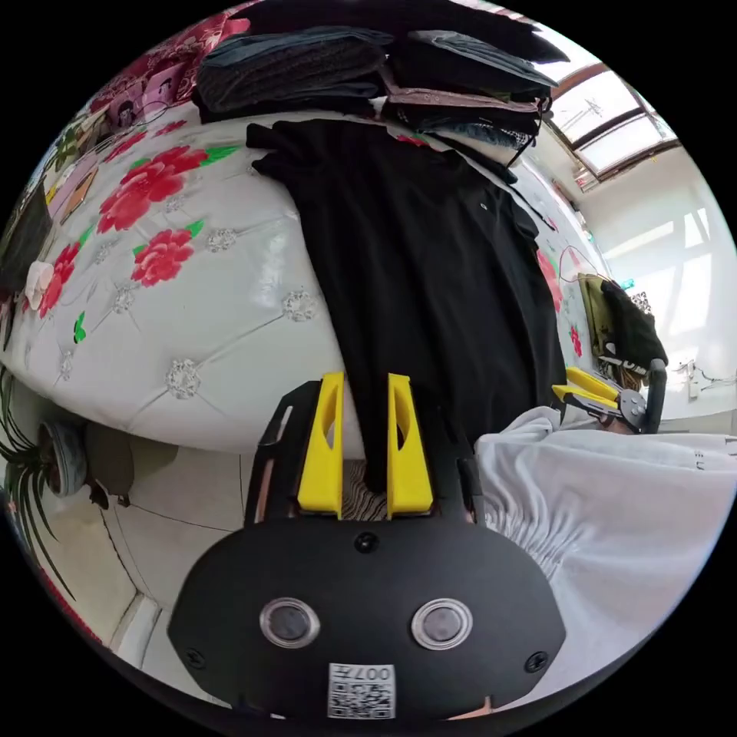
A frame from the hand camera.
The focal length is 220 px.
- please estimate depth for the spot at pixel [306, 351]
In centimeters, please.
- 21.3 cm.
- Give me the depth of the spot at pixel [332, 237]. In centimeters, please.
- 24.1 cm.
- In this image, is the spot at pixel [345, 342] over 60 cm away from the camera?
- No.
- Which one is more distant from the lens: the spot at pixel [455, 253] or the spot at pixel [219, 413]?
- The spot at pixel [455, 253].
